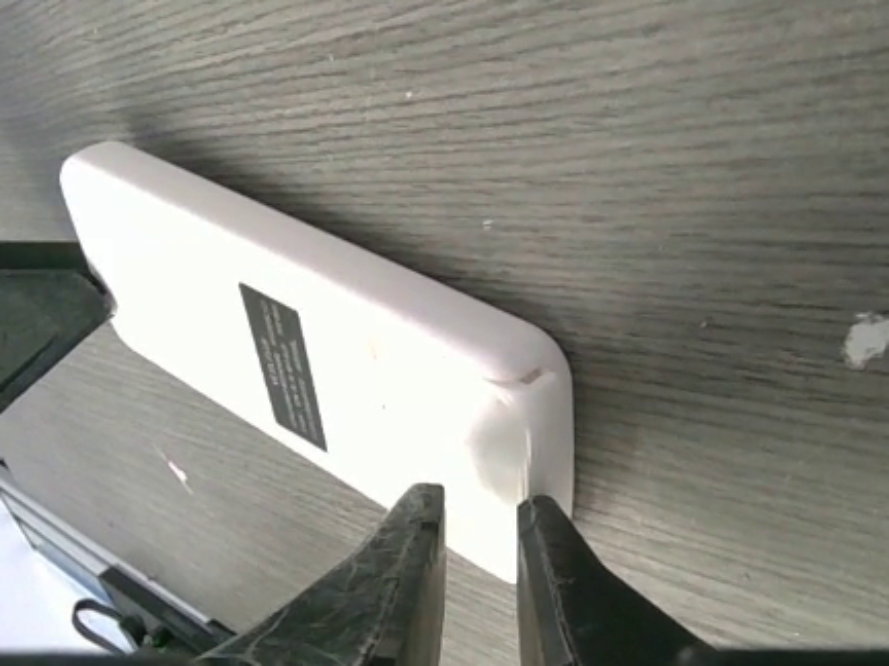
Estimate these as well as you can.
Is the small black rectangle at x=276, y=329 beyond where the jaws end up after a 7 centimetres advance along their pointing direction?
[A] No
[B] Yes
A
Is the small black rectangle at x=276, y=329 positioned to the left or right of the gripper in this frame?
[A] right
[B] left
B
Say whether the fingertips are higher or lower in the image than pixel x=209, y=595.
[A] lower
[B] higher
B
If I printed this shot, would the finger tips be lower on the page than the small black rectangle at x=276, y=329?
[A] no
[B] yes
B
